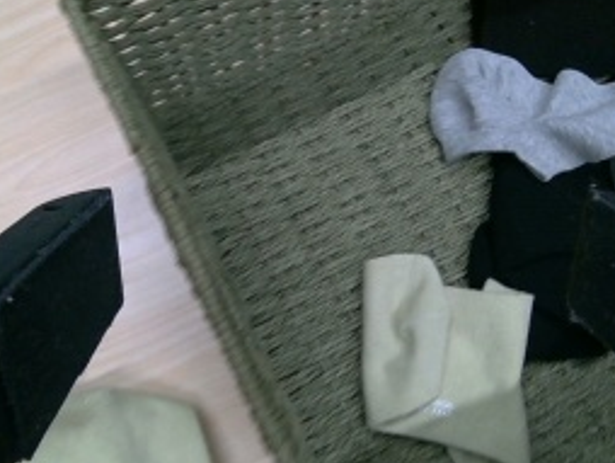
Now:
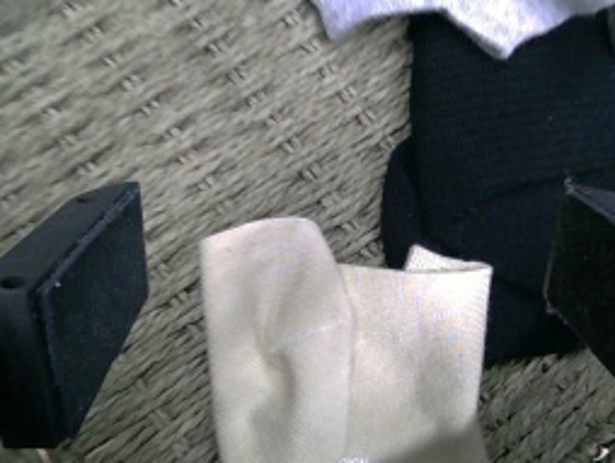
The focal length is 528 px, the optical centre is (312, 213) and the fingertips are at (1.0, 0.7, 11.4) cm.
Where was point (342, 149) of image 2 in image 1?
[448, 222]
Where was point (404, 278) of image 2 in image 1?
[481, 296]
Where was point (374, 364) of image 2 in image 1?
[460, 345]
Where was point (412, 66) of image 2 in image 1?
[492, 181]
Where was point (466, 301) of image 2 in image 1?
[517, 312]
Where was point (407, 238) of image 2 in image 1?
[484, 274]
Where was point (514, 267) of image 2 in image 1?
[547, 301]
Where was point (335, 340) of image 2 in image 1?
[439, 324]
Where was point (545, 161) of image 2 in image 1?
[569, 241]
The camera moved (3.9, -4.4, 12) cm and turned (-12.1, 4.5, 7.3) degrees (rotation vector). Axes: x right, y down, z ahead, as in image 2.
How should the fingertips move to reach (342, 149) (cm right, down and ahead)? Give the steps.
Same point in image 1: (448, 222)
Lens distortion: small
Corrected for the turn = (448, 222) rotated by (12.1, -4.5, -7.3) degrees = (400, 95)
Disparity in x = 400 − 342 = 58 px
Pixels from centre = 400 − 312 = 88 px
Depth = (focal length × move right − pixels from centre × move ahead) ÷ disparity = (528 × 3.9 − 88 × 12) ÷ 58 = (2059.2 − 1056) ÷ 58 = 1003.2 ÷ 58 = 17.3 cm
Right of the camera = (x − centre x) × depth ÷ focal length = (342 − 312) × 17.3 ÷ 528 = 1.0 cm
Down from the camera = (y − centre y) × depth ÷ focal length = (149 − 213) × 17.3 ÷ 528 = -2.1 cm
Offset = (right, down, depth) − fingertips = (1.0, -2.1, 17.3) − (1.0, 0.7, 11.4) = (0.0, -2.8, 5.9) cm
Between the fingers? no
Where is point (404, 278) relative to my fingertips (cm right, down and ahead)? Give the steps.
Same point in image 1: (481, 296)
Lens distortion: small
Corrected for the turn = (481, 296) rotated by (12.1, -4.5, -7.3) degrees = (437, 165)
Disparity in y = 165 − 278 = -113 px
Pixels from centre = 165 − 213 = -48 px
Depth = (focal length × move down − pixels from centre × move ahead) ÷ disparity = (528 × (-4.4) − (-48) × 12) ÷ (-113) = (-2323.2 − (-576)) ÷ (-113) = -1747.2 ÷ (-113) = 15.5 cm
Right of the camera = (x − centre x) × depth ÷ focal length = (404 − 312) × 15.5 ÷ 528 = 2.7 cm
Down from the camera = (y − centre y) × depth ÷ focal length = (278 − 213) × 15.5 ÷ 528 = 1.9 cm
Offset = (right, down, depth) − fingertips = (2.7, 1.9, 15.5) − (1.0, 0.7, 11.4) = (1.7, 1.2, 4.1) cm
Between the fingers? no
